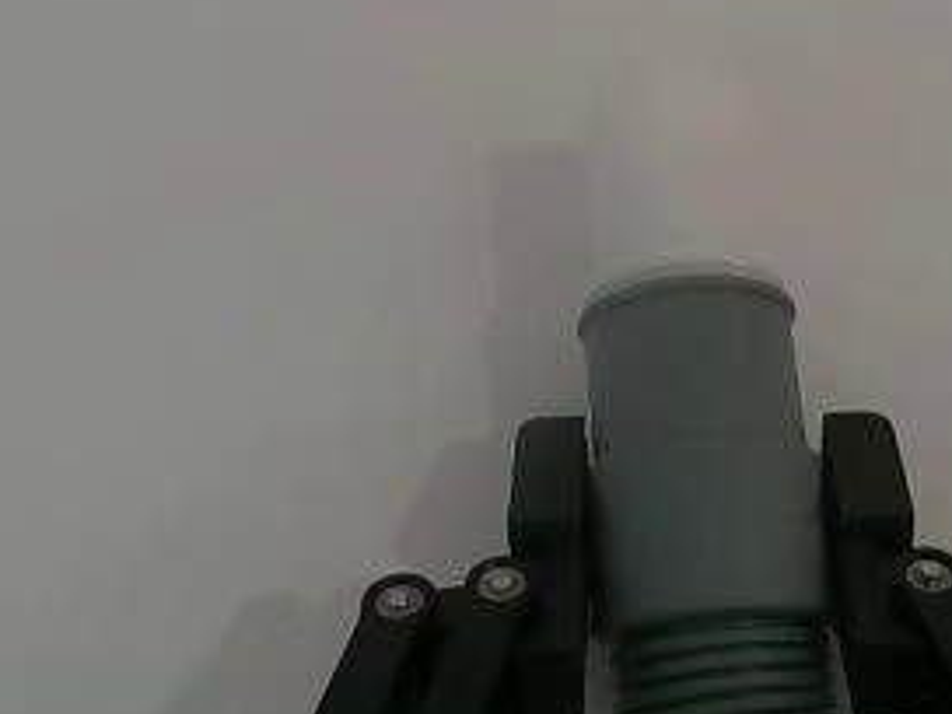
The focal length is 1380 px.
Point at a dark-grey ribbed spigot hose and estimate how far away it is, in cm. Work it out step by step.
Position in the image: (705, 687)
Edge pixels: (600, 525), (820, 504)
Size in the image = √((820 − 600)² + (525 − 504)²) = 221 px
Real size ≈ 2.5 cm
Distance from the camera = focal length × real size / size in the image = 1380 × 2.5 / 221 = 15.6 cm
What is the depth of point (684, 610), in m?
0.15
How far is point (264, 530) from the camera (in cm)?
18.7
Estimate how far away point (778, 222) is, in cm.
20.0
